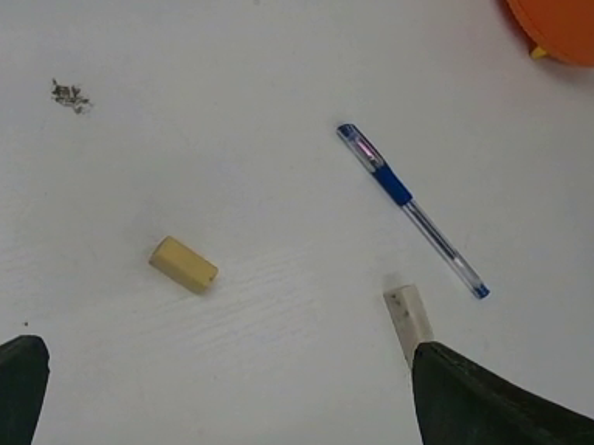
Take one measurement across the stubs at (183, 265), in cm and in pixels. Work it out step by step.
Actual size ≈ 3.5 cm
Endpoints: (155, 247), (212, 284)
Apparent size = √((212 − 155)² + (284 − 247)²) = 68 px
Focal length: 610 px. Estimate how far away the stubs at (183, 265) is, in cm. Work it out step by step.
Depth = focal length × actual size ÷ apparent size = 610 × 3.5 ÷ 68 = 31.4 cm
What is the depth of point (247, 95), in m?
0.366
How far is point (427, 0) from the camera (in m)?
0.439
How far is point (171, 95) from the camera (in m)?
0.347
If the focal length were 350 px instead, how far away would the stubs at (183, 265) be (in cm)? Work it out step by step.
Depth = focal length × actual size ÷ apparent size = 350 × 3.5 ÷ 68 = 18.0 cm
